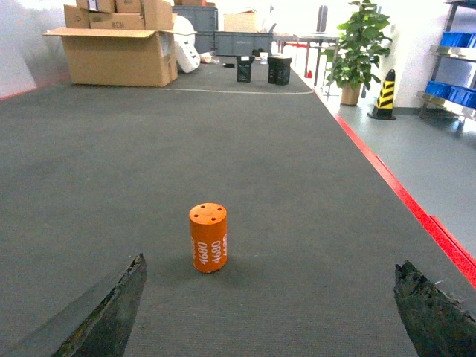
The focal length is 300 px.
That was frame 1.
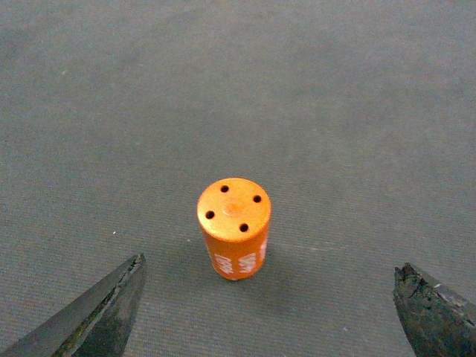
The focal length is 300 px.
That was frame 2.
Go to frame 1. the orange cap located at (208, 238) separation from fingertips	0.259 metres.
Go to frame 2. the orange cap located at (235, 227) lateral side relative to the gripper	Left.
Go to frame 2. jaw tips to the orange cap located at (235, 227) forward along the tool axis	0.062 metres.
